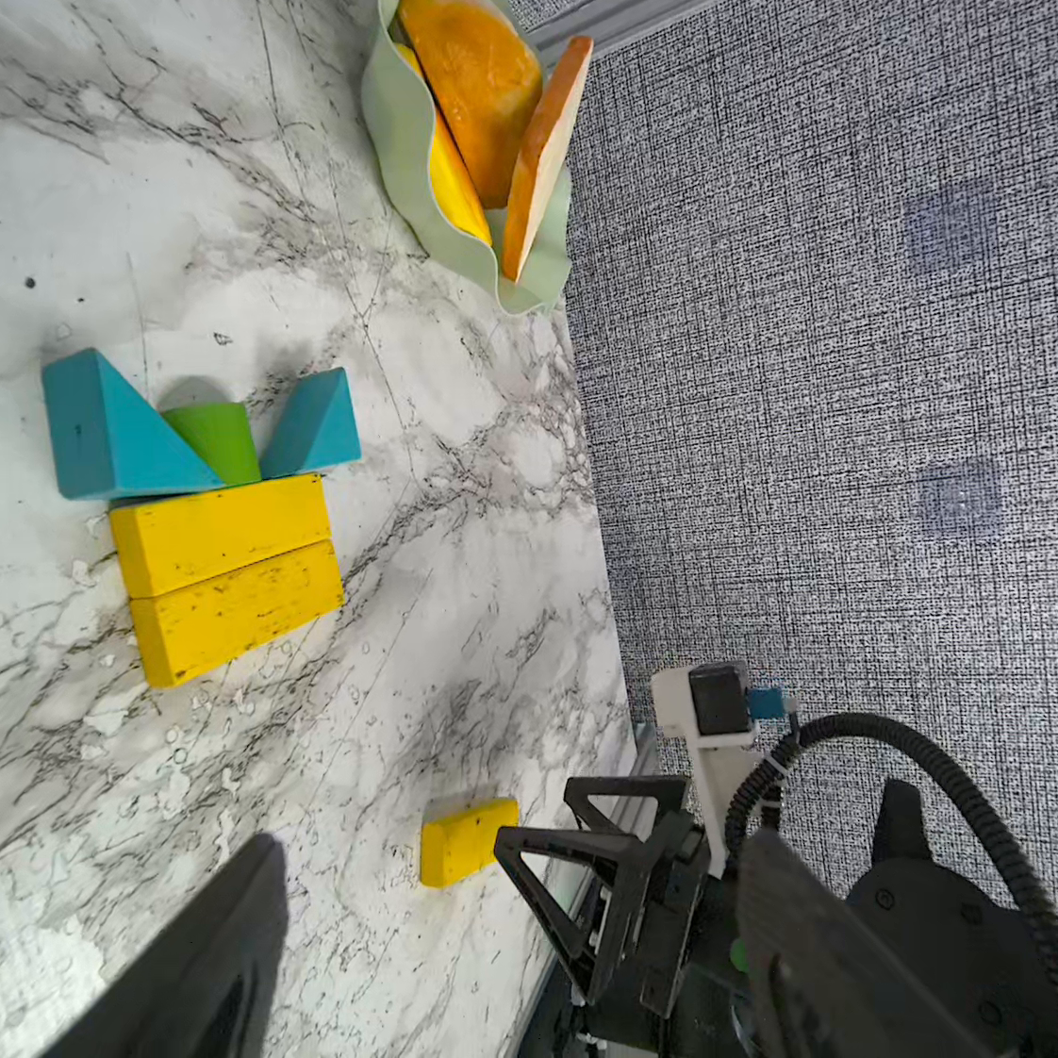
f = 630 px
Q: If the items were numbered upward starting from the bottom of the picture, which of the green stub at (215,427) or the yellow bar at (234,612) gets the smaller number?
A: The yellow bar
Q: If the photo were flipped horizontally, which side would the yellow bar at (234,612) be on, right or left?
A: Right
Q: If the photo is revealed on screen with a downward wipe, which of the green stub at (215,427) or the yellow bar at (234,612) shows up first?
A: The green stub
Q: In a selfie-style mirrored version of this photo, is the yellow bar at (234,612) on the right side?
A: Yes
